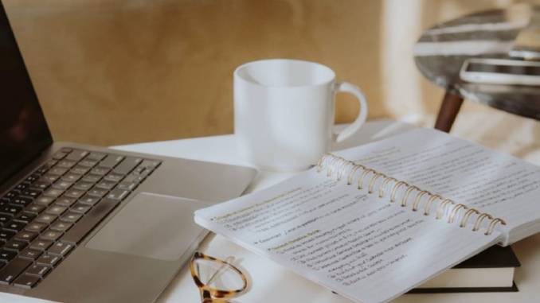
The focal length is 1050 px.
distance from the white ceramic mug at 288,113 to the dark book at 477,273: 0.25 metres.
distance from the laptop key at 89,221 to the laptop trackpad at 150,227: 0.05 metres.
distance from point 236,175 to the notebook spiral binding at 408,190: 0.17 metres.
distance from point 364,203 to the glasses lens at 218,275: 0.14 metres.
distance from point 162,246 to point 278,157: 0.18 metres.
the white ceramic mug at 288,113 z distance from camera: 0.94 metres.
